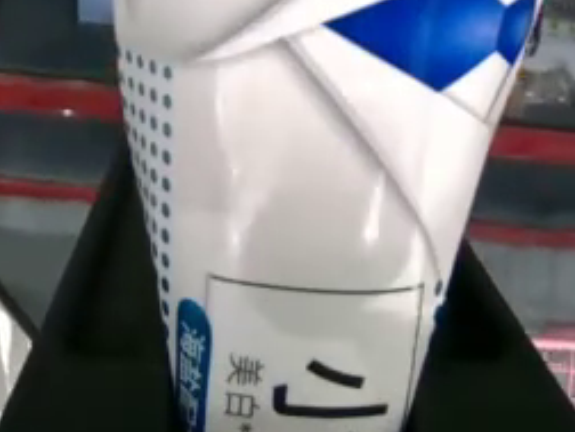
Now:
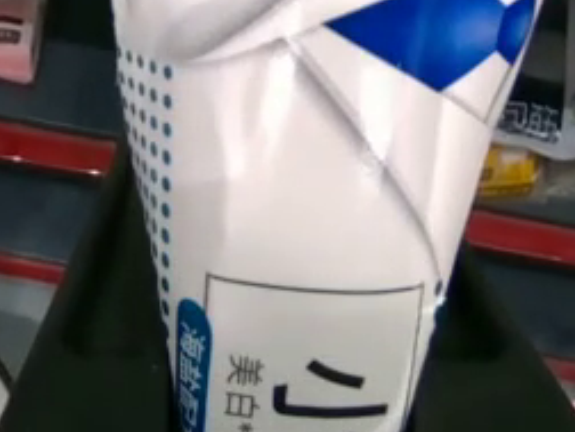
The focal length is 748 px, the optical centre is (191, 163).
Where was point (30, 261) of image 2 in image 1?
[15, 181]
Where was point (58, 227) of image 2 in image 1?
[39, 152]
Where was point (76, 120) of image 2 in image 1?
[44, 63]
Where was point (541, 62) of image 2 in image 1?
out of view
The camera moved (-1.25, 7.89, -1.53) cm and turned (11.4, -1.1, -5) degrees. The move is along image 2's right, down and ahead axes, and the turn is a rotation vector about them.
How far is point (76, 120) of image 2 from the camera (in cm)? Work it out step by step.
Match in image 1: (44, 63)
Lens distortion: small
With the camera's turn undone = (44, 63) rotated by (-11.4, 1.1, 5) degrees = (63, 201)
Parallax in y = 201 − 120 = 81 px
Pixels from centre = 201 − 163 = 38 px
Depth = (focal length × move down − pixels from centre × move ahead) / parallax = (748 × 7.89 − 38 × (-1.53)) / 81 = (5901.72 − (-58.14)) / 81 = 5959.86 / 81 = 73.6 cm
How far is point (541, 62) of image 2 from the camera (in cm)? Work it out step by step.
Match in image 1: out of view, so can't triangulate
Estimated depth ≈ 66.9 cm
